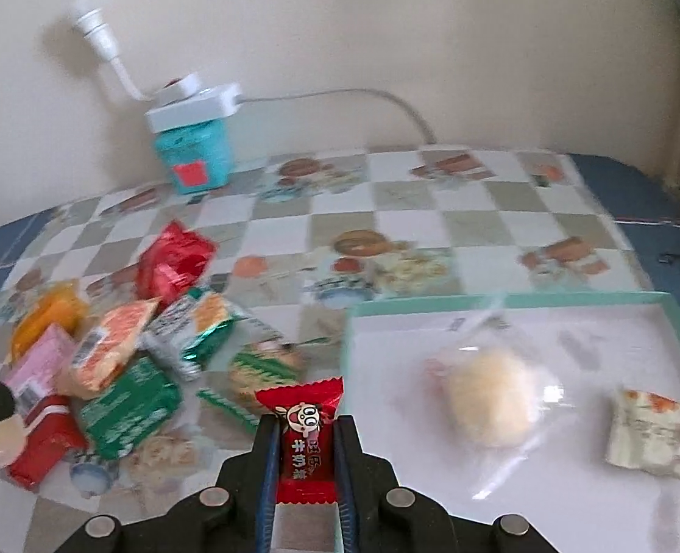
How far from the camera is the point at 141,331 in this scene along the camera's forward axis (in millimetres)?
260

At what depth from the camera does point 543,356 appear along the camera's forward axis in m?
0.24

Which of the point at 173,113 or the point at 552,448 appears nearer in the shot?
the point at 552,448

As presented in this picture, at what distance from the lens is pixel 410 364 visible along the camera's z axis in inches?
9.68

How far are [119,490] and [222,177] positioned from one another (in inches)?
14.68

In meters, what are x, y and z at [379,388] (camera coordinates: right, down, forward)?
(0.027, 0.072, 0.235)

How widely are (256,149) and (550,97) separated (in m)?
0.42

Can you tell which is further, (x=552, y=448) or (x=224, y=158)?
(x=224, y=158)

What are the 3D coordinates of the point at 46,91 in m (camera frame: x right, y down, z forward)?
(-0.418, -0.299, 0.381)

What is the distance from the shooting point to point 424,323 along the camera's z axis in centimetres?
26.2

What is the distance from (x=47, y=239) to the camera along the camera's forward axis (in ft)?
1.44

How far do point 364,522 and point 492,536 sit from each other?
0.03 metres

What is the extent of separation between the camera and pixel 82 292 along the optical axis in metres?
0.34

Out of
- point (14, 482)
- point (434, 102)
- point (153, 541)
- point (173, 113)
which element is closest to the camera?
point (153, 541)

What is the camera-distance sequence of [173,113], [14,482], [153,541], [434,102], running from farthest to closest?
1. [434,102]
2. [173,113]
3. [14,482]
4. [153,541]

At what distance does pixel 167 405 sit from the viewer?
0.22 meters

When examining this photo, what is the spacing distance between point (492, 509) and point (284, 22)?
501mm

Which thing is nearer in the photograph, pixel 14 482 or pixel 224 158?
pixel 14 482

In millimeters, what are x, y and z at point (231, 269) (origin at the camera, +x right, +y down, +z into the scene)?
(-99, -8, 335)

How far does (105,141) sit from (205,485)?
1.648 feet

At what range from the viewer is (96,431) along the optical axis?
195 mm

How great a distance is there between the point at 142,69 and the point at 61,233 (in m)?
0.27

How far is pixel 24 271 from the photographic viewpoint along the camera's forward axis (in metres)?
0.39
